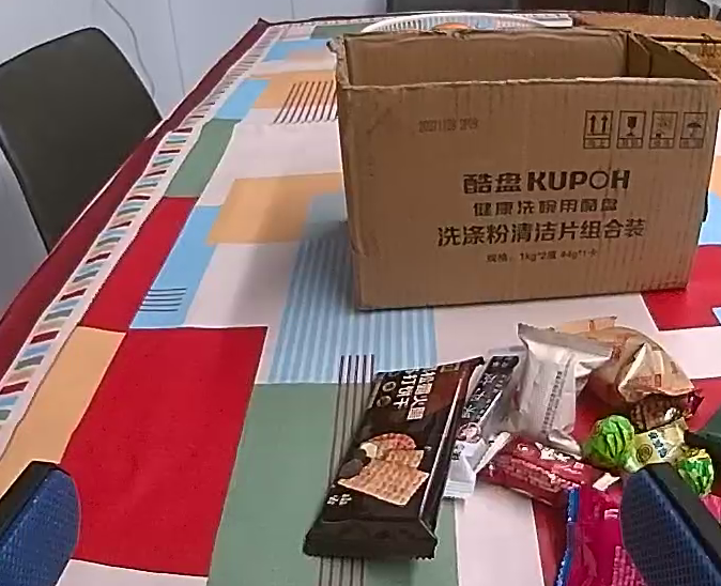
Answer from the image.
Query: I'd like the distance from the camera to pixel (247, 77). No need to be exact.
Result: Approximately 37 in
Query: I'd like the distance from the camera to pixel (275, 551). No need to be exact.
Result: Approximately 11 in
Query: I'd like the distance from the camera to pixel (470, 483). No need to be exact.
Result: Approximately 11 in
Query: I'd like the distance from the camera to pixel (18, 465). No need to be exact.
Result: Approximately 13 in
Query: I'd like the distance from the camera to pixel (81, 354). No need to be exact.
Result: Approximately 16 in
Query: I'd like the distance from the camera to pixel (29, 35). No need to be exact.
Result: Approximately 48 in
